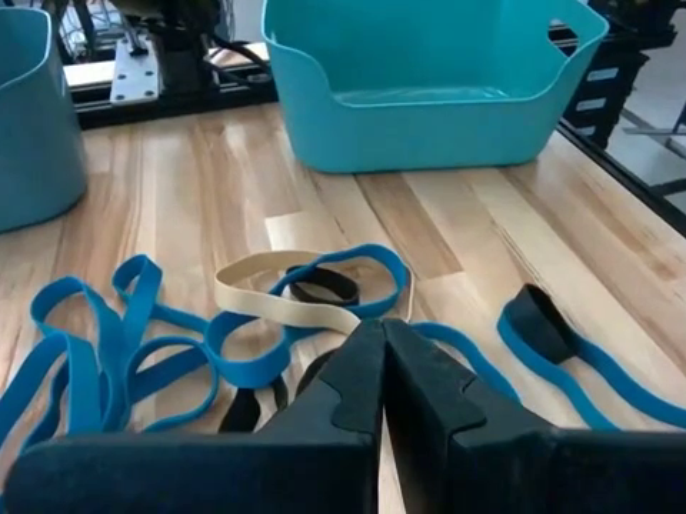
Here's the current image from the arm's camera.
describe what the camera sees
A black gripper is over a wood tabletop with tangled blue straps, a beige band and some black bands, with teal and blue-grey plastic bins behind them.
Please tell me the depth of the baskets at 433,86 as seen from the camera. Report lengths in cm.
~53.3 cm.
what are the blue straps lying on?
the wooden tabletop
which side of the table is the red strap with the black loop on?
The strap with the black loop on the right side is blue, not red.
